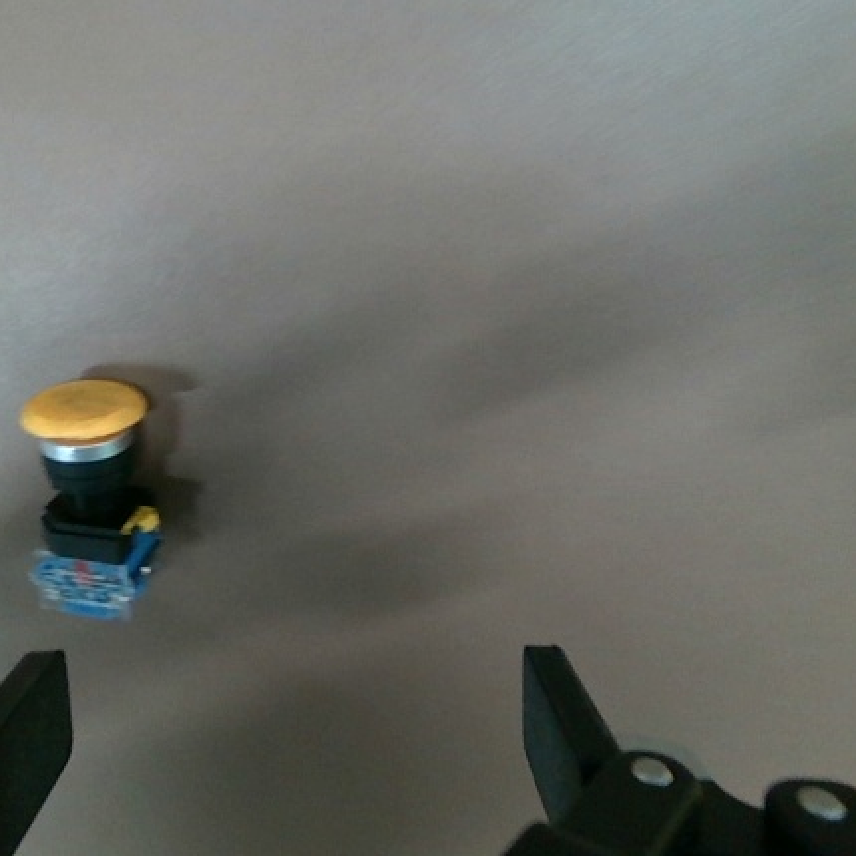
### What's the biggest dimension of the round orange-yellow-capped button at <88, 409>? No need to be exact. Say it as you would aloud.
Four centimetres.

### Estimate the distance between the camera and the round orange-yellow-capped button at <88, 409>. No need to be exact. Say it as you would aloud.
Twenty-four centimetres.

